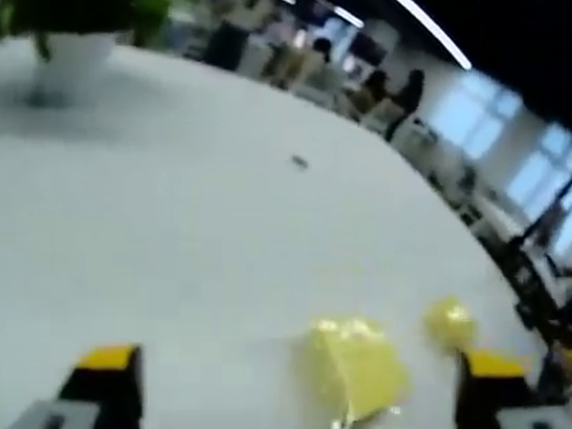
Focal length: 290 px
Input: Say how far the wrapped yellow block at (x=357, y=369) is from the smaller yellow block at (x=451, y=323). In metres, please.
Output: 0.200 m
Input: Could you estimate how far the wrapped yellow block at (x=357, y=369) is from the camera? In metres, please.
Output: 0.193 m
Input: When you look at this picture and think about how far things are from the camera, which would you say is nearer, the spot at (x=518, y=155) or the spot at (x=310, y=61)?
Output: The spot at (x=310, y=61)
